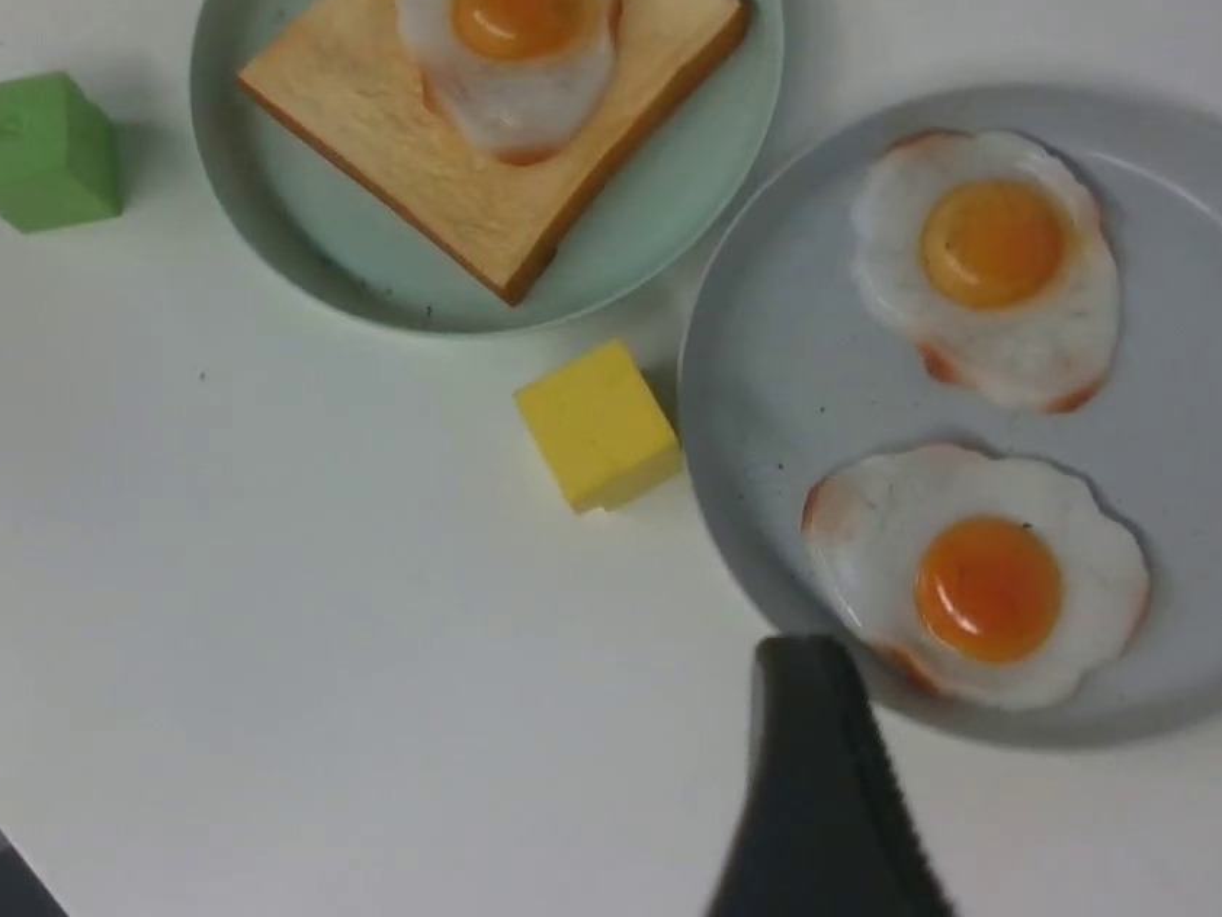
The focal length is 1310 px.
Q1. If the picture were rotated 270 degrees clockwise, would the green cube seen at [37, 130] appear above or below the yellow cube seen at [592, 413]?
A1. below

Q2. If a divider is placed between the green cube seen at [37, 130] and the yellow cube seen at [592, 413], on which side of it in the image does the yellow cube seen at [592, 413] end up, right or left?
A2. right

